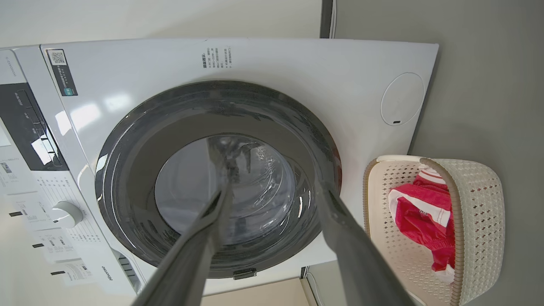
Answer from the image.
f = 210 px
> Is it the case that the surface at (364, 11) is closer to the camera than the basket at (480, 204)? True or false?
false
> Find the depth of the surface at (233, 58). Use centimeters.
34
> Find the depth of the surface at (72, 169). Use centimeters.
37
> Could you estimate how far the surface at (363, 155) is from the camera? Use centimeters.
48
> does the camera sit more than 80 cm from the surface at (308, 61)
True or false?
false
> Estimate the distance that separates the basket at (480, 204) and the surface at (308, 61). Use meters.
0.35
